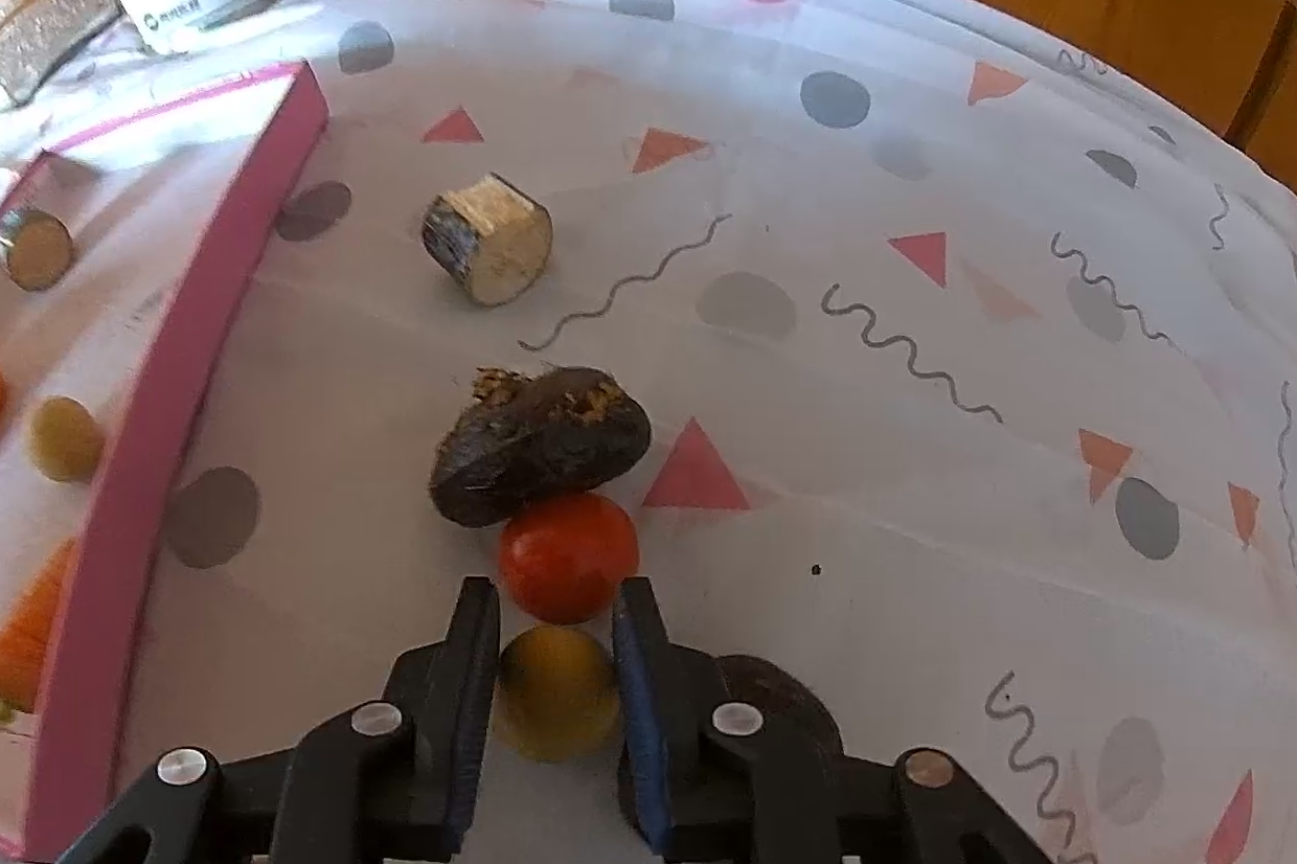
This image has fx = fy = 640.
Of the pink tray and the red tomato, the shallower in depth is the red tomato.
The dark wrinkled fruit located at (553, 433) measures 0.029 meters across.
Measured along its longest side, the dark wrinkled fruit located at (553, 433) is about 0.046 meters.
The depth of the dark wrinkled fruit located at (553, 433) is 0.132 meters.
